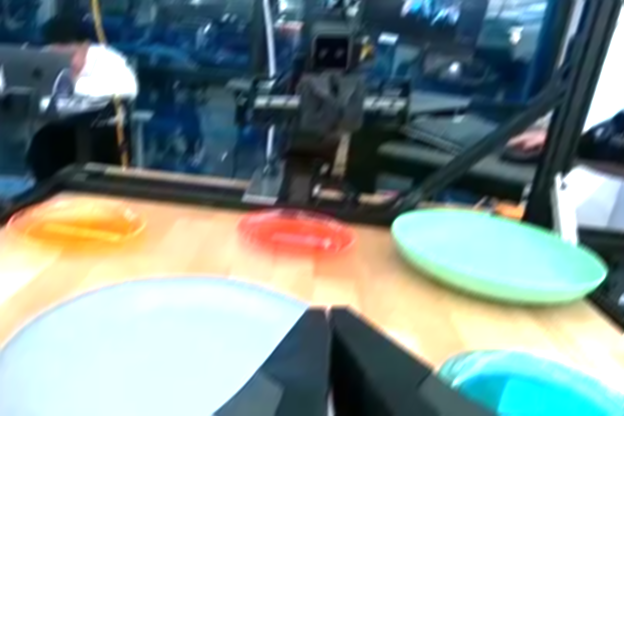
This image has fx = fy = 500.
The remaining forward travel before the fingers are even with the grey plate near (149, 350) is 24 centimeters.
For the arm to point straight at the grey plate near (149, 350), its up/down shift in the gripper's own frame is 16 centimeters down.
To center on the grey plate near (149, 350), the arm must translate left.
